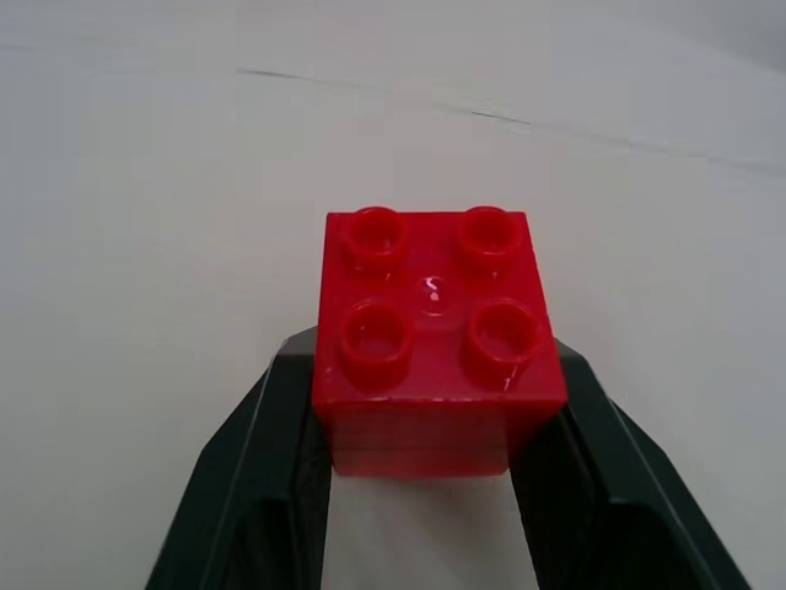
Width-wise, the red cube comes in at 3.2 centimetres.
The distance from the camera to the red cube is 6.3 centimetres.
